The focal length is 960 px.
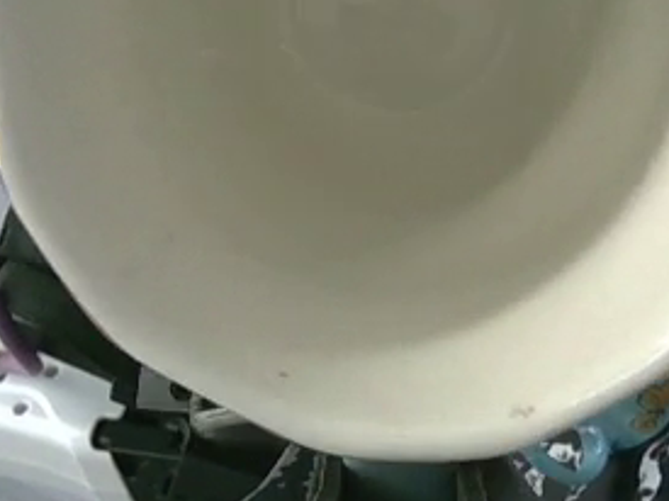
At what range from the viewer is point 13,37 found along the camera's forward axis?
0.316ft

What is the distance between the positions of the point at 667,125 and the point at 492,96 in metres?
0.031

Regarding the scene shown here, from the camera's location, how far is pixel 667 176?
10.9 cm

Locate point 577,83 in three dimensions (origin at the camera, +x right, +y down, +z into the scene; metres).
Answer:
(0.033, -0.022, 0.128)

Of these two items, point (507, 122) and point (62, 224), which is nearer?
point (62, 224)

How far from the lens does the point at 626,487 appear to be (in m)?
0.563

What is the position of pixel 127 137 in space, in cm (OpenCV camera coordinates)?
(-2.3, -1.3, 11.1)

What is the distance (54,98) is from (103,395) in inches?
10.78

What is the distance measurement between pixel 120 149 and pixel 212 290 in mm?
19

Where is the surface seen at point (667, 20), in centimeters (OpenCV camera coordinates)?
(4.0, -2.7, 11.2)

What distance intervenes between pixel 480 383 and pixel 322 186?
40 millimetres

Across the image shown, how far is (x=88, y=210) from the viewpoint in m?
0.103

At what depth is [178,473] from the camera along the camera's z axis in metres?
0.341

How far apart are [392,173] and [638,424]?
481mm

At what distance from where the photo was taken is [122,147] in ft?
0.361

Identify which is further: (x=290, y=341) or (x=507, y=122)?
(x=507, y=122)

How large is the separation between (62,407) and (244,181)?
10.37 inches

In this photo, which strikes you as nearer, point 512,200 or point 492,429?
point 492,429

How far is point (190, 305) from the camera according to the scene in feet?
0.352

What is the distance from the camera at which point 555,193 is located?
12.5cm

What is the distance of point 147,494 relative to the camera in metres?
0.360
